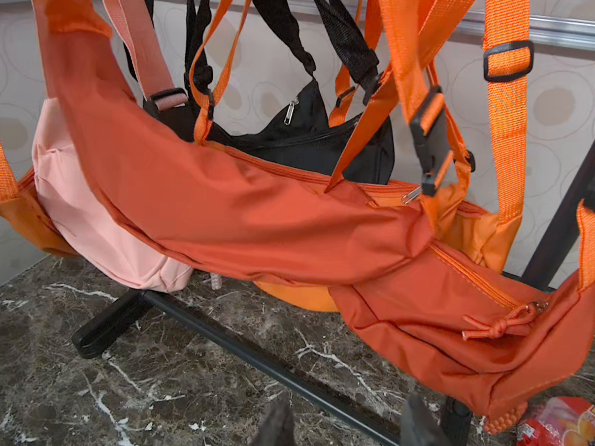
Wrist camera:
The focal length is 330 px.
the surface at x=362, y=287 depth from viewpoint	0.30 m
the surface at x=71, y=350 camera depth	0.60 m
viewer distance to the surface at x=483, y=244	0.27 m
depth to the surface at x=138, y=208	0.33 m
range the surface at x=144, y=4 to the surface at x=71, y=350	0.52 m
